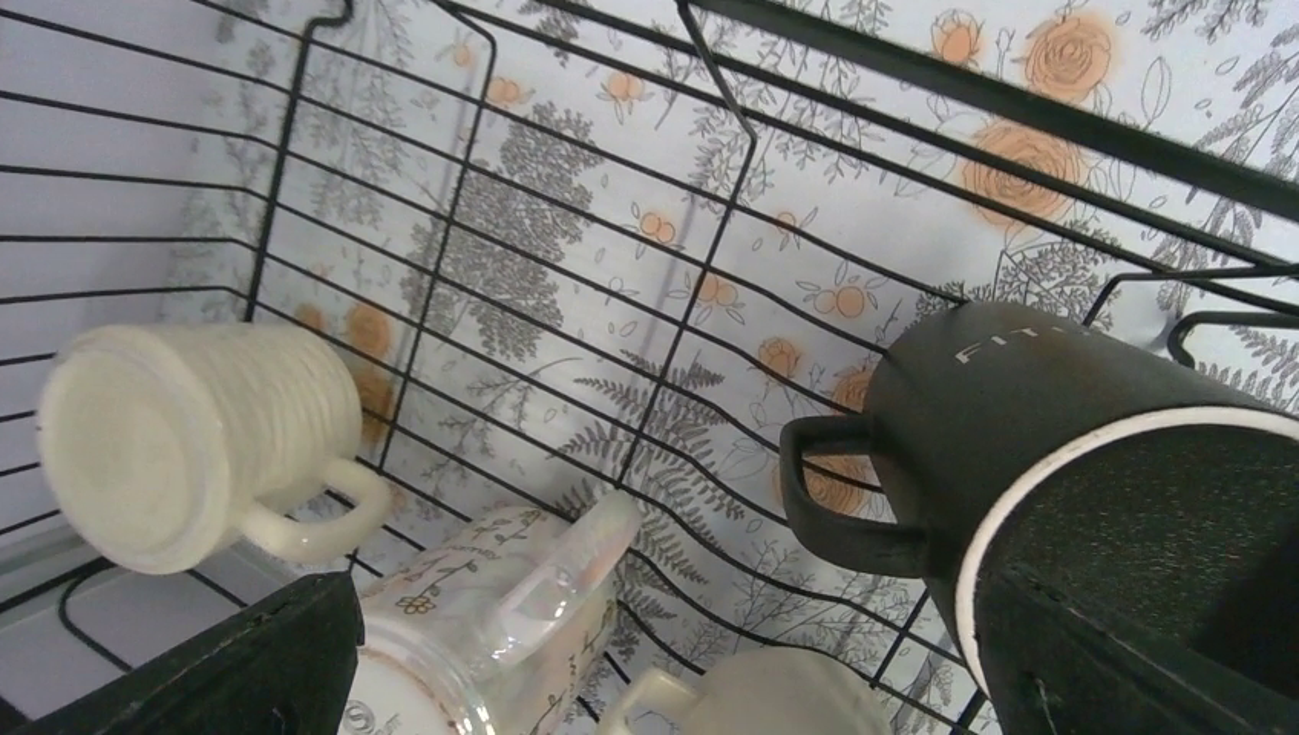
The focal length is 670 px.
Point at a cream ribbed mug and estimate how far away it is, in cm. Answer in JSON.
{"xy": [201, 417], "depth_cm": 24.7}
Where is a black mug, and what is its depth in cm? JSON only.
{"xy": [1080, 463], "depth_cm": 12.4}
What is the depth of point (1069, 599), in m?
0.076
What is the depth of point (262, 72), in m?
0.341
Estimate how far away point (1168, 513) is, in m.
0.127
